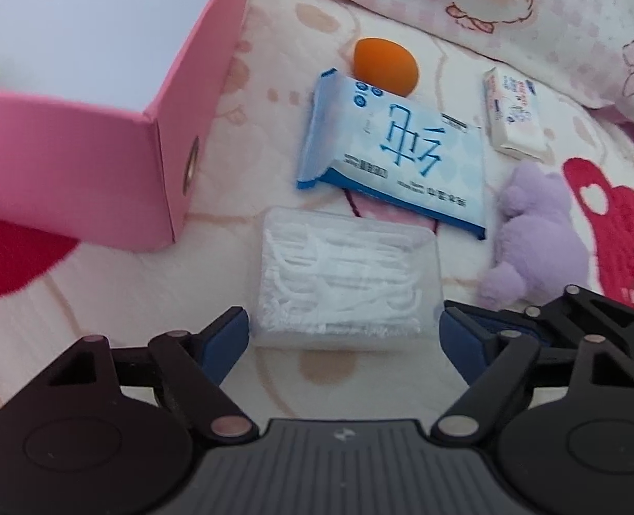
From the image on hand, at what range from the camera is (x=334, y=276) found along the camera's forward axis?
15.7 cm

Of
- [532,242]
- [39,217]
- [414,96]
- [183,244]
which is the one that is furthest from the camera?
[414,96]

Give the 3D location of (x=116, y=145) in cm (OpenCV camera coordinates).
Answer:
(-5.2, -2.7, 8.7)

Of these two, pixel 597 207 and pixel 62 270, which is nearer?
pixel 62 270

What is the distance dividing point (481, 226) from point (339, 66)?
0.145 metres

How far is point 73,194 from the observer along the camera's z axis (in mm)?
117

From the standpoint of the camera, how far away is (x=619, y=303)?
14.6cm

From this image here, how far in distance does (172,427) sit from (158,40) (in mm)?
240

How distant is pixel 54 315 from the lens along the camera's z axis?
148 millimetres

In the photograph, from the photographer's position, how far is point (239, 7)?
157 mm

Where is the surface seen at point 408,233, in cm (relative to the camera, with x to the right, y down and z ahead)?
(4.1, -1.1, 17.1)

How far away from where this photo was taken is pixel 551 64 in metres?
0.304

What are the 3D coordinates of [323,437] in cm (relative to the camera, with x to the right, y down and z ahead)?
(0.1, 3.0, 5.9)

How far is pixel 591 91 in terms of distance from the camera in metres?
0.319

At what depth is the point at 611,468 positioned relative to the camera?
0.135 feet

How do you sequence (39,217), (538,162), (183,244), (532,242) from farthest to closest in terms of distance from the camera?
(538,162)
(532,242)
(183,244)
(39,217)

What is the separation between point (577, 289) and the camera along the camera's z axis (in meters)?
0.162

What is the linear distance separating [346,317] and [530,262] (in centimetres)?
12.6

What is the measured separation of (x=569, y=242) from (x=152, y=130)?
24.0 cm

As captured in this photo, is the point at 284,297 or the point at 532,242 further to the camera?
the point at 532,242

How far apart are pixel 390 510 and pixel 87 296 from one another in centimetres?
16.2

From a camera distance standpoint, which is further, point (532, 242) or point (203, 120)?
point (532, 242)

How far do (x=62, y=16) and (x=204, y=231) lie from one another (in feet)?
0.673
